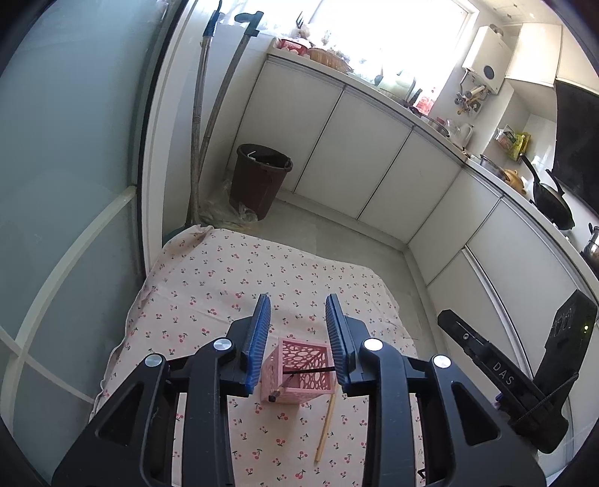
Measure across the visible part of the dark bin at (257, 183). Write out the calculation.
Physical span ~ 21.3 cm
Opposite edges: (234, 169), (278, 190)
Apparent span = sqrt((278 - 234)**2 + (190 - 169)**2) = 49 px
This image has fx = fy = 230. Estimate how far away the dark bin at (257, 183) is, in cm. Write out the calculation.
Distance = focal length * physical span / apparent span = 230 * 21.3 / 49 = 100.0 cm
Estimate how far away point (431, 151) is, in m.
1.020
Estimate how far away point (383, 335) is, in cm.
48.3
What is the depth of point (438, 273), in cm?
103.8
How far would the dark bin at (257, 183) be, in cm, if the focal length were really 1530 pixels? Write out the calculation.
Distance = focal length * physical span / apparent span = 1530 * 21.3 / 49 = 665.1 cm
